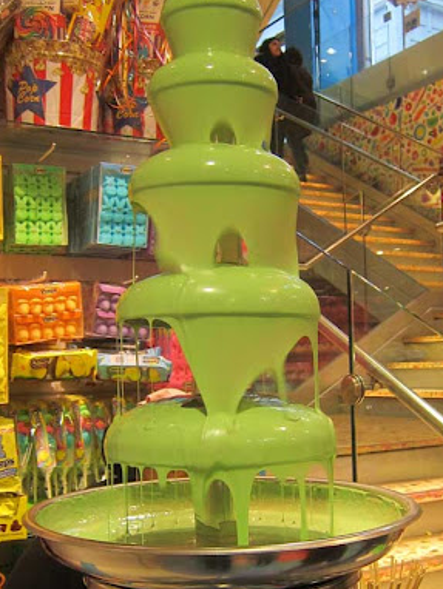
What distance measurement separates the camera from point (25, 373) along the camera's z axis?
2670 mm

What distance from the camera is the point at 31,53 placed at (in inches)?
107

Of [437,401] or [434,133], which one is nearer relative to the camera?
[437,401]

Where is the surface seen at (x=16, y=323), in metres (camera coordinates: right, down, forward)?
(-0.67, 0.09, 2.68)

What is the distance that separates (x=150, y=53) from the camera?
290 cm

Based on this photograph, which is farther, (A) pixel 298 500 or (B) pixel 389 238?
(B) pixel 389 238

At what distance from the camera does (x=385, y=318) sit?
4491mm

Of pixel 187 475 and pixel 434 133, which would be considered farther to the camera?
pixel 434 133

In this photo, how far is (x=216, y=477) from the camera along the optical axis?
1.01m

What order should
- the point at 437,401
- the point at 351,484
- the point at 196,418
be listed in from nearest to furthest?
the point at 196,418 < the point at 351,484 < the point at 437,401

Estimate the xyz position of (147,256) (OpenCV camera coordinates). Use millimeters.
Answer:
(-282, -142, 3162)

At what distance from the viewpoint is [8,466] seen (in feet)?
8.47

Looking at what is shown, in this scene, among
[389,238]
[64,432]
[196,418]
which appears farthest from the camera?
[389,238]

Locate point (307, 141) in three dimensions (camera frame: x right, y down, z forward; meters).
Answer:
(0.81, -1.43, 7.83)

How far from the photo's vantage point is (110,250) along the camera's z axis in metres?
2.96

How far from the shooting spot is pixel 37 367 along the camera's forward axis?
8.78 ft

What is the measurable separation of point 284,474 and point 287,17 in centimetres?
1110

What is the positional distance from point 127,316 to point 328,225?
5383mm

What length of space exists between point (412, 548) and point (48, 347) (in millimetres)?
1828

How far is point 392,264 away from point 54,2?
3781mm

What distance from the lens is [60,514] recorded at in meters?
1.20

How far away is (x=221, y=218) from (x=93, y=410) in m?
1.83

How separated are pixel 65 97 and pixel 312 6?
30.8 ft
